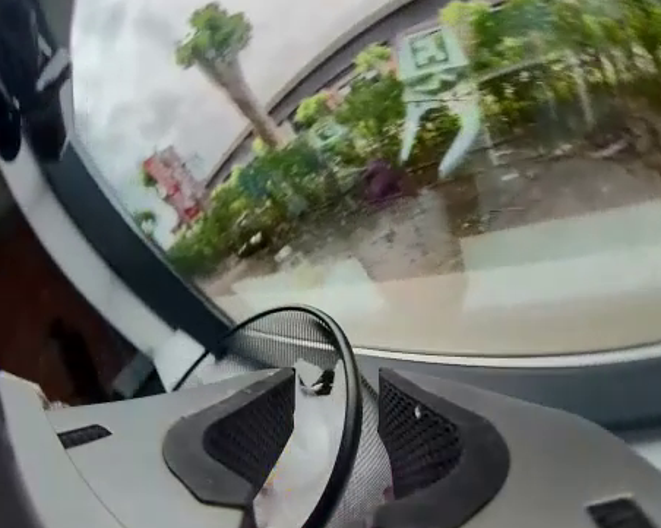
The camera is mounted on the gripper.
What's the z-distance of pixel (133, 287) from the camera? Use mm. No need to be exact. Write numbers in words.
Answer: five hundred twenty-four millimetres
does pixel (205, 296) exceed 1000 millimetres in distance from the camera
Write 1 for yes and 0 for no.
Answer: 0
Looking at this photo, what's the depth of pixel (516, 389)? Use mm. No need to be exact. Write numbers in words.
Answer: one hundred ninety-seven millimetres
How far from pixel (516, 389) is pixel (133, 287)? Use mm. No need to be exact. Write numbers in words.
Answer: eight hundred seventy millimetres
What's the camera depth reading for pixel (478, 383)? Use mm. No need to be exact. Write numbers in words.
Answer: two hundred thirty-four millimetres
